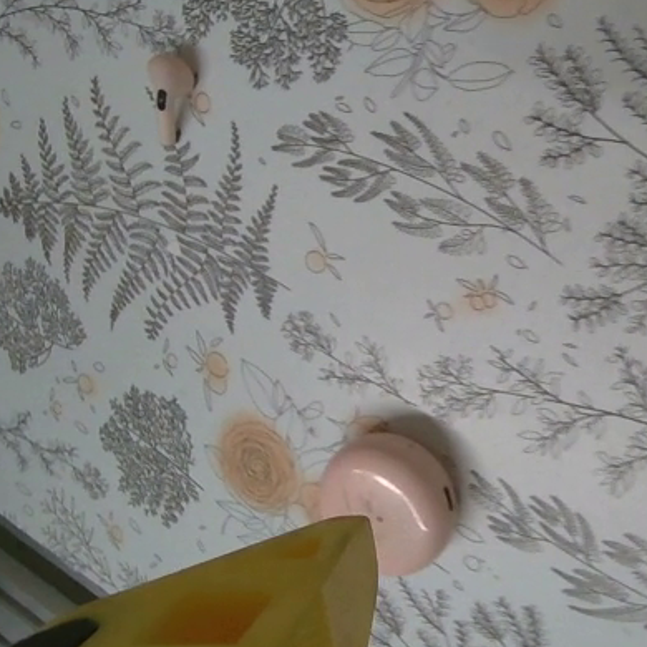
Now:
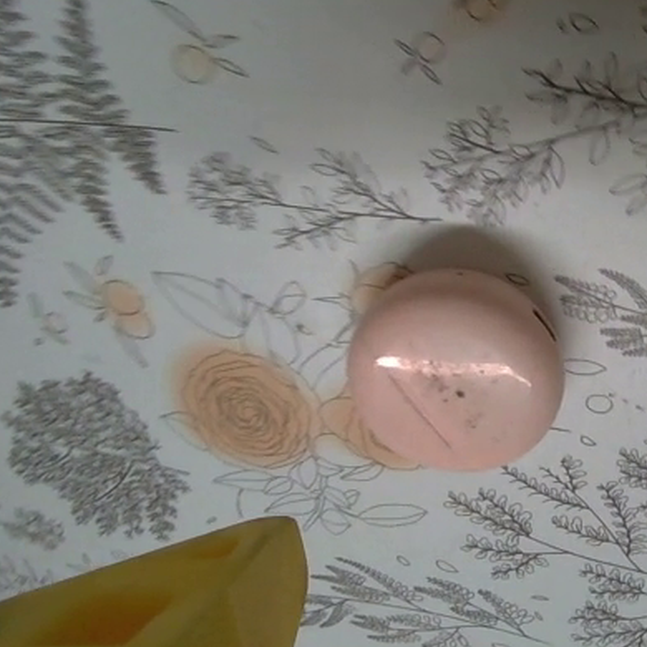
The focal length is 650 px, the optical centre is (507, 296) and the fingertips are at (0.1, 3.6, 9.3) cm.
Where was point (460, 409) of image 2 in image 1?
[376, 528]
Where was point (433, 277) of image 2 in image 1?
[396, 441]
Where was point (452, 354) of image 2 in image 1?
[384, 494]
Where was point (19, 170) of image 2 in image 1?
[197, 270]
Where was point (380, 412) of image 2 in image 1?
[331, 508]
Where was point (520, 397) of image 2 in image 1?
[417, 538]
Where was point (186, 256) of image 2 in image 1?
[264, 358]
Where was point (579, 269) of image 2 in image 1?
[486, 472]
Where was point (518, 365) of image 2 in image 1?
[422, 518]
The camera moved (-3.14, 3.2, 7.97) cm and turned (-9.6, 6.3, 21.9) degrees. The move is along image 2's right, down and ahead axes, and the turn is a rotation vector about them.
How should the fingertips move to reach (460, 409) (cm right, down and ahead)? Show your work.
Match in image 1: (376, 528)
Lens distortion: small
Corrected for the turn = (376, 528) rotated by (9.6, -6.3, -21.9) degrees = (384, 461)
Disparity in x = 384 − 460 = -76 px
Pixels from centre = 384 − 507 = -123 px
Depth = (focal length × move right − pixels from centre × move ahead) ÷ disparity = (650 × (-3.14) − (-123) × 7.97) ÷ (-76) = (-2041 − (-980.31)) ÷ (-76) = -1060.69 ÷ (-76) = 14.0 cm
Right of the camera = (x − centre x) × depth ÷ focal length = (460 − 507) × 14.0 ÷ 650 = -1.0 cm
Down from the camera = (y − centre y) × depth ÷ focal length = (409 − 296) × 14.0 ÷ 650 = 2.4 cm
From the fingertips = (right, down, depth) − fingertips = (-1.0, 2.4, 14.0) − (0.1, 3.6, 9.3) = (-1.1, -1.2, 4.7) cm
Between the fingers? no
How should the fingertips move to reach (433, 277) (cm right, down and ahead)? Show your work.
Match in image 1: (396, 441)
Lens distortion: small
Corrected for the turn = (396, 441) rotated by (9.6, -6.3, -21.9) degrees = (368, 378)
Disparity in y = 378 − 277 = 101 px
Pixels from centre = 378 − 296 = 82 px
Depth = (focal length × move down − pixels from centre × move ahead) ÷ disparity = (650 × 3.2 − 82 × 7.97) ÷ 101 = (2080 − 653.54) ÷ 101 = 1426.46 ÷ 101 = 14.1 cm
Right of the camera = (x − centre x) × depth ÷ focal length = (433 − 507) × 14.1 ÷ 650 = -1.6 cm
Down from the camera = (y − centre y) × depth ÷ focal length = (277 − 296) × 14.1 ÷ 650 = -0.4 cm
From the fingertips = (right, down, depth) − fingertips = (-1.6, -0.4, 14.1) − (0.1, 3.6, 9.3) = (-1.7, -4.0, 4.8) cm
Between the fingers? no
